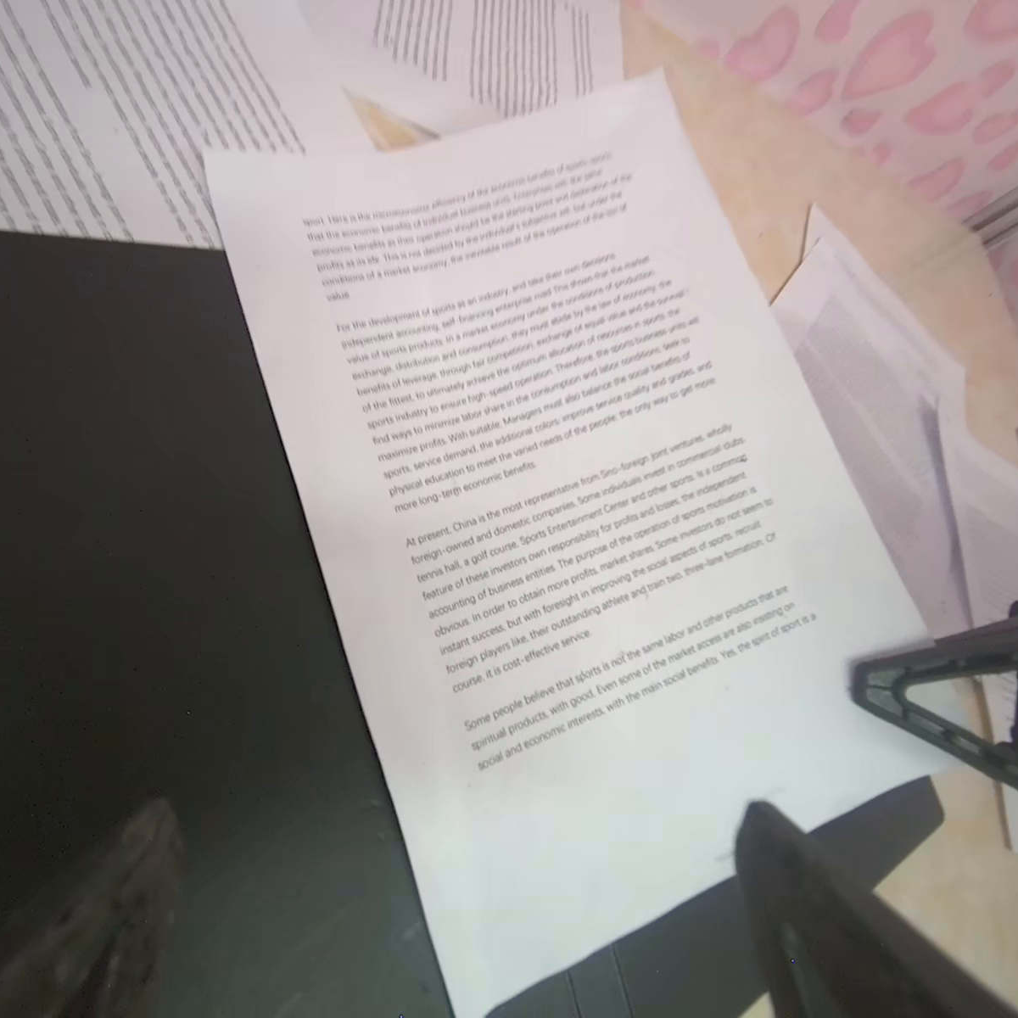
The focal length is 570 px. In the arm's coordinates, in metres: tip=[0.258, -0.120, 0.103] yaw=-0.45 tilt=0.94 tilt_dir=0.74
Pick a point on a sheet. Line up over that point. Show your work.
Sheet: at (458, 65)
Where the gripper would land: (305, 800)
Error right in the picture ≈ 0.052 m
Error up in the picture ≈ 0.337 m
Picture right, in the arm's axes = (cos(yaw), sin(yaw)) = (cos(-0.45), sin(-0.45)) = (0.900, -0.435)
Picture up, in the arm's axes = (-sin(yaw), cos(yaw)) = (0.435, 0.900)
Move = error right · picture right + error up · picture up = 0.052 · (0.900, -0.435) + 0.337 · (0.435, 0.900) = (0.193, 0.281) m
Goal = tip + move = (0.258, -0.120) + (0.193, 0.281) = (0.451, 0.161) m
Distance to move = √(0.193² + 0.281²) = 0.341 m
Lined up before moving (within 0.02 m)? 0.341 ≥ 0.02, so no
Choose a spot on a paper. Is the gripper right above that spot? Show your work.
Paper: at (617, 588)
Where the gripper would land: (305, 800)
Error right in the picture ≈ 0.113 m
Error up in the picture ≈ 0.068 m
Picture right, in the arm's axes = (cos(yaw), sin(yaw)) = (cos(-0.45), sin(-0.45)) = (0.900, -0.435)
Picture up, in the arm's axes = (-sin(yaw), cos(yaw)) = (0.435, 0.900)
Move = error right · picture right + error up · picture up = 0.113 · (0.900, -0.435) + 0.068 · (0.435, 0.900) = (0.131, 0.012) m
Goal = tip + move = (0.258, -0.120) + (0.131, 0.012) = (0.389, -0.108) m
Distance to move = √(0.131² + 0.012²) = 0.132 m
Lined up (within 0.02 m)? 0.132 ≥ 0.02, so no
